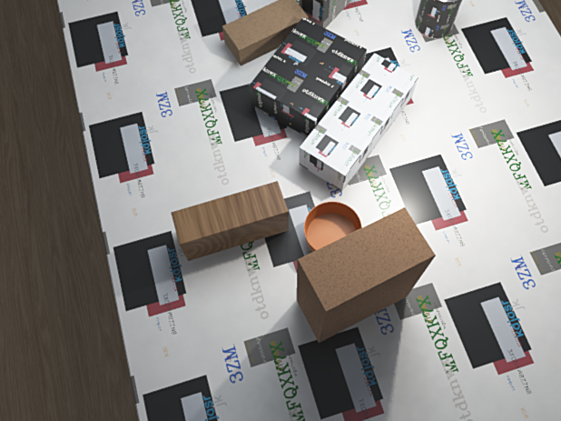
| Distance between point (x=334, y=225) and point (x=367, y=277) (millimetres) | 261 |
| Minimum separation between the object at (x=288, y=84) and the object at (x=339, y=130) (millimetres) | 5 |
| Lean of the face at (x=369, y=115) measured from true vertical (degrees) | 90 |
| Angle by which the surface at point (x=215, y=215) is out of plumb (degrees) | 90 |
